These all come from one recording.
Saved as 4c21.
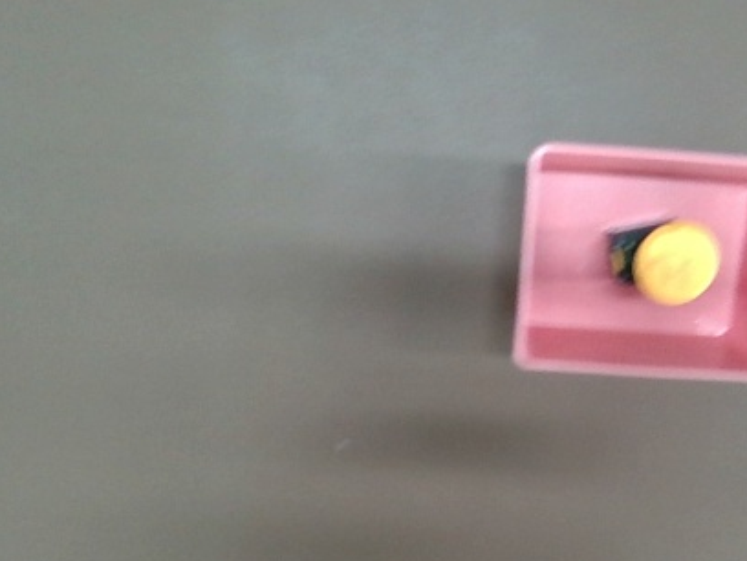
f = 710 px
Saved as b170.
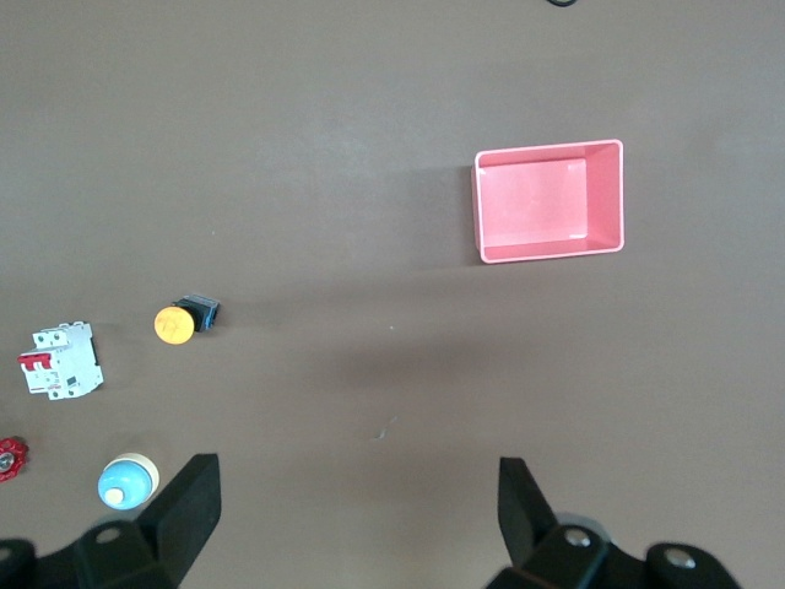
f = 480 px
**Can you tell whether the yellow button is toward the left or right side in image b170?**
Left.

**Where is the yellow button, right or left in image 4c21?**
Right.

